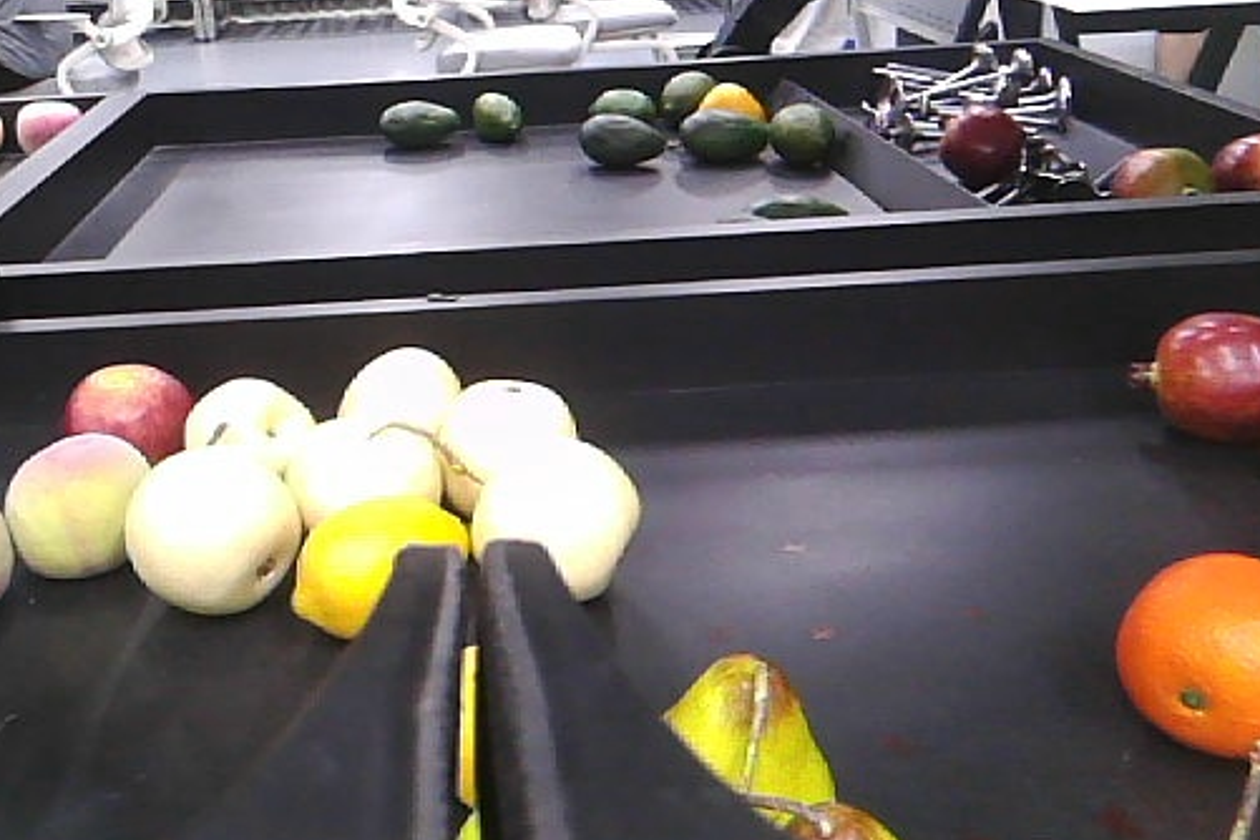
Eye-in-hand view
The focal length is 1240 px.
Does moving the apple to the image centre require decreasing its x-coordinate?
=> No.
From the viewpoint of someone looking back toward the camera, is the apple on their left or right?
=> Right.
